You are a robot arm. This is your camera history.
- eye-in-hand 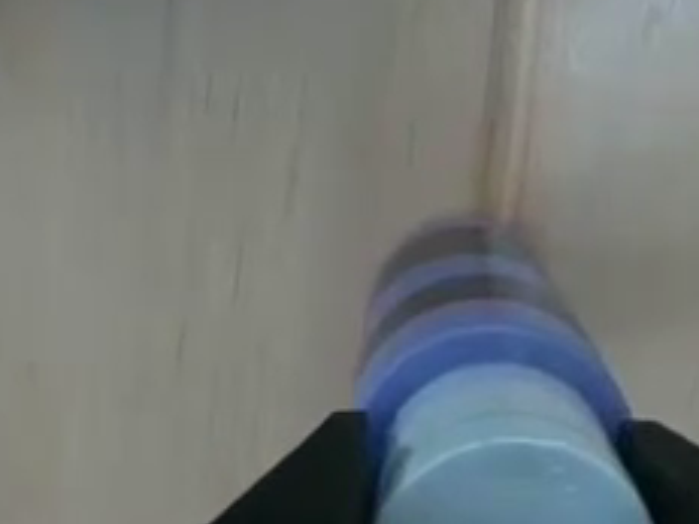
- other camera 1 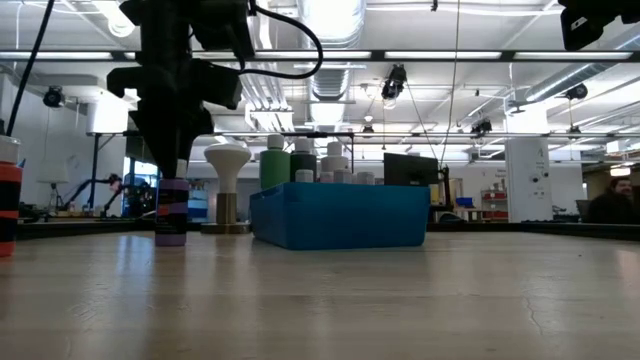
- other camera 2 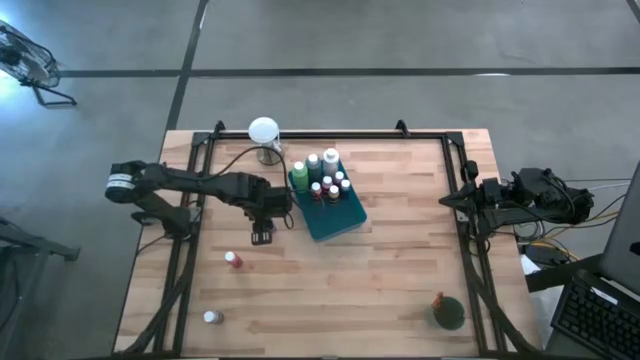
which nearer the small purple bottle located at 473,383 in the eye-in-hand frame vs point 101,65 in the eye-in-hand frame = the small purple bottle located at 473,383 in the eye-in-hand frame
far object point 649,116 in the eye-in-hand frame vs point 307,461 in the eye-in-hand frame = point 649,116 in the eye-in-hand frame
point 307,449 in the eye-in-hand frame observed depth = 0.10 metres
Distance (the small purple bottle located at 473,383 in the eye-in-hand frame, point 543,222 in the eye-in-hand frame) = 0.08 metres
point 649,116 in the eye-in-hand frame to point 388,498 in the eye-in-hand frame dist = 0.11 metres
